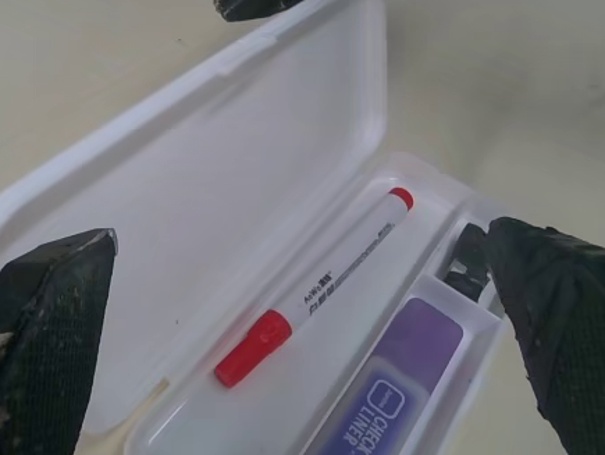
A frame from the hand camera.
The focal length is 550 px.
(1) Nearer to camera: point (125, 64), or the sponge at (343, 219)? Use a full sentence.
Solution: I can't spot any sponge.
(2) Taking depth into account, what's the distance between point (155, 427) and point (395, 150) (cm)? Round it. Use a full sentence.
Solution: As the crow flies, point (155, 427) to point (395, 150) is 19 centimetres.
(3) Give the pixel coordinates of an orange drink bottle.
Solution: No orange drink bottle in view, so I can't say.
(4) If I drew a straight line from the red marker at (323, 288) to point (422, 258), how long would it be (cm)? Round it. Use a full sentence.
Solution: A string stretched from the red marker at (323, 288) to point (422, 258) would measure 6 centimetres.
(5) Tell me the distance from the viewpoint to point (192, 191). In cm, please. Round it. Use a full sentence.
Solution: The camera is separated from point (192, 191) by 19 centimetres.
